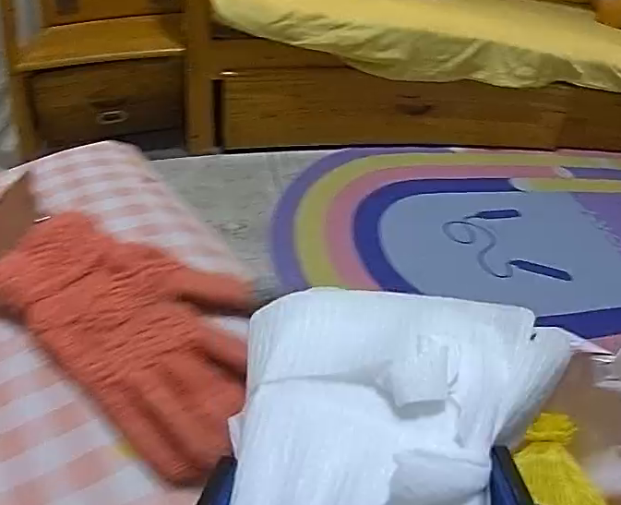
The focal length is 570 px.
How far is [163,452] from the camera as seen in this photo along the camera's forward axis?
0.207 meters

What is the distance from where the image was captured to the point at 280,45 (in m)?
1.253

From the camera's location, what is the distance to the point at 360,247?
107.9cm

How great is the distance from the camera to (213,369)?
240 mm

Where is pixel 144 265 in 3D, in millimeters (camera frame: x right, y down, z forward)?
(-87, 5, 289)

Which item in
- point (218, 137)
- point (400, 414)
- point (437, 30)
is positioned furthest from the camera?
point (218, 137)

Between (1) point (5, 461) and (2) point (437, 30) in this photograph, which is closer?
(1) point (5, 461)

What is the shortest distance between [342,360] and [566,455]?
49.9 cm

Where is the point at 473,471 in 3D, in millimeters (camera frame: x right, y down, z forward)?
(31, 41, 99)

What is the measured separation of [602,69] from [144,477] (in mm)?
1586

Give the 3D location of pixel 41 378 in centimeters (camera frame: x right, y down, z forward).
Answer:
(-13.0, 5.5, 24.5)

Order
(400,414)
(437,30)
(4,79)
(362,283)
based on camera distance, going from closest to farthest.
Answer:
(400,414) → (362,283) → (437,30) → (4,79)

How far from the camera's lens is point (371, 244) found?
1.087m

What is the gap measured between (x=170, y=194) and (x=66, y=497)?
0.853ft

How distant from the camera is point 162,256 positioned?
0.295 metres

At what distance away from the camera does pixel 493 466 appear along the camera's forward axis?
3.92 inches

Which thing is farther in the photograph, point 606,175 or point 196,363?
point 606,175

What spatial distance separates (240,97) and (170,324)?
112.6 centimetres

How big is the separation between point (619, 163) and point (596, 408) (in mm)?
1279

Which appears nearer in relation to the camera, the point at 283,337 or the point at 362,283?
the point at 283,337

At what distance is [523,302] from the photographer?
0.972 m

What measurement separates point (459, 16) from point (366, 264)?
754 millimetres

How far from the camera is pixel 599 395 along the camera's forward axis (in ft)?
1.598
